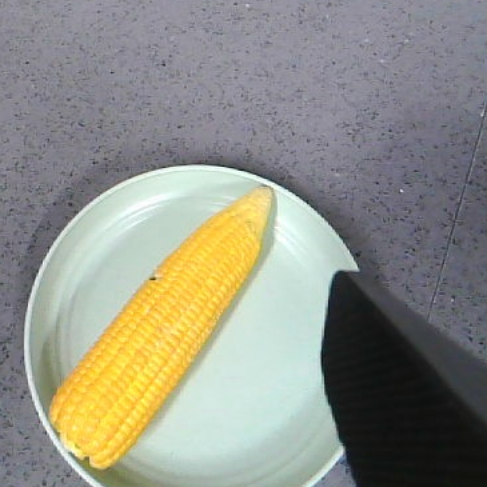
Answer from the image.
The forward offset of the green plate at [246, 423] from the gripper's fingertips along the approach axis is 17.5 centimeters.
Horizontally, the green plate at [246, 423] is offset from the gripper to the right.
